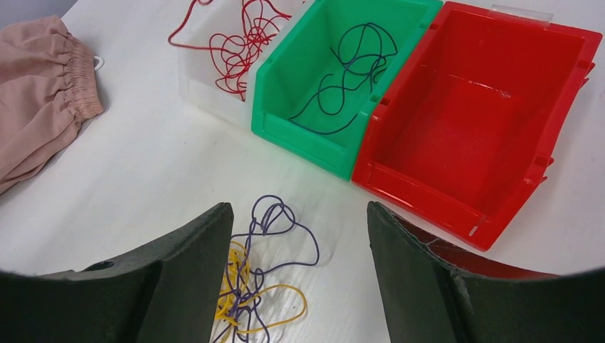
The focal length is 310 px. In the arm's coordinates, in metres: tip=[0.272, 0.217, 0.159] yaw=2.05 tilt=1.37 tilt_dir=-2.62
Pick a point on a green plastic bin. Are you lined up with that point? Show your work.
Green plastic bin: pixel (292, 71)
Where the gripper would land if it went straight down: (338, 265)
Error right in the image ≈ -0.029 m
Error up in the image ≈ 0.187 m
Image right, in the arm's axes = (cos(yaw), sin(yaw)) = (cos(2.05), sin(2.05)) = (-0.461, 0.887)
Image up, in the arm's axes = (-sin(yaw), cos(yaw)) = (-0.887, -0.461)
Move = error right · image right + error up · image up = -0.029 · (-0.461, 0.887) + 0.187 · (-0.887, -0.461) = (-0.152, -0.112) m
Target = tip + move = (0.272, 0.217) + (-0.152, -0.112) = (0.120, 0.105) m
Distance to move = √((-0.152)² + (-0.112)²) = 0.189 m
Lined up (within 0.02 m)? 0.189 ≥ 0.02, so no
